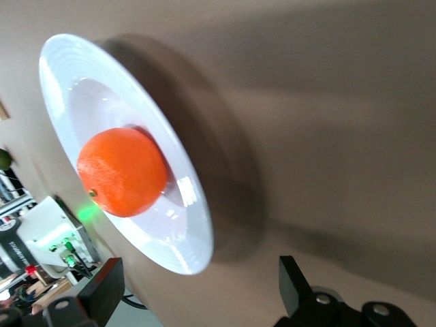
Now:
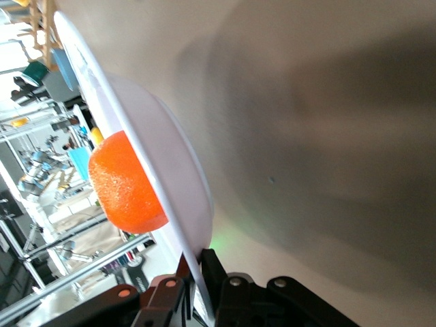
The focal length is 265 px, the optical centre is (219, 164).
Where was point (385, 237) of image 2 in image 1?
[217, 175]
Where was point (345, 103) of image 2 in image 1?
[181, 54]
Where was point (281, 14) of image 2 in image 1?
out of view
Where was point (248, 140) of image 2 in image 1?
hidden
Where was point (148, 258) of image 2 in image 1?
[26, 220]
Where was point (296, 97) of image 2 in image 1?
[145, 44]
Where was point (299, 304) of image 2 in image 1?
on the gripper
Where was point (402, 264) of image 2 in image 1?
[228, 196]
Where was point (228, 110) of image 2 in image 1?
hidden
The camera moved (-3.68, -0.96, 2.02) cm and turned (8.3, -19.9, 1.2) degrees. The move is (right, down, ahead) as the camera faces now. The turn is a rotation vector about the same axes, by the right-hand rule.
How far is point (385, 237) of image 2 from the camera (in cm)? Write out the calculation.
In image 1: (217, 175)
Lens distortion: small
Corrected for the turn = (217, 175) rotated by (-8.3, 19.9, -1.2) degrees = (314, 215)
Parallax in x = 314 - 385 = -71 px
Pixels from centre = 314 - 219 = 95 px
Depth = (focal length * move right - pixels from centre * move ahead) / parallax = (265 * (-3.68) - 95 * 2.02) / (-71) = (-975.2 - 191.9) / (-71) = -1167.1 / (-71) = 16.4 cm
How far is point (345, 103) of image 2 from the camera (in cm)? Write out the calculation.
In image 1: (181, 54)
Lens distortion: small
Corrected for the turn = (181, 54) rotated by (-8.3, 19.9, -1.2) degrees = (272, 96)
Parallax in x = 272 - 345 = -73 px
Pixels from centre = 272 - 219 = 53 px
Depth = (focal length * move right - pixels from centre * move ahead) / parallax = (265 * (-3.68) - 53 * 2.02) / (-73) = (-975.2 - 107.06) / (-73) = -1082.26 / (-73) = 14.8 cm
